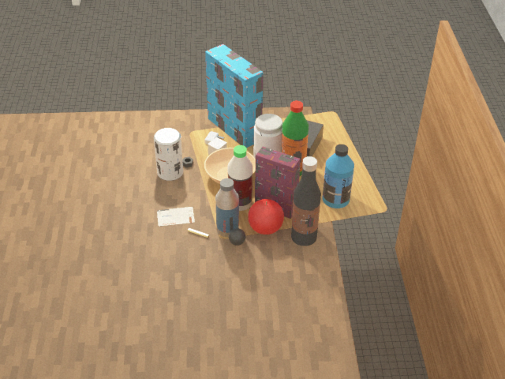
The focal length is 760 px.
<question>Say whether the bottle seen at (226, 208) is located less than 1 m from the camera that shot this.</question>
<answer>Nope.</answer>
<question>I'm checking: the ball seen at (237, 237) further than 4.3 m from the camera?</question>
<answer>Nope.</answer>
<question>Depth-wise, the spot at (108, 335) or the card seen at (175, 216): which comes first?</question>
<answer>The spot at (108, 335) is closer to the camera.</answer>
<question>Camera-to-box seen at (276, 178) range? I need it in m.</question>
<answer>Approximately 1.74 m.</answer>
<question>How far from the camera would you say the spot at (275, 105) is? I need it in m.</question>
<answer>Approximately 3.16 m.</answer>
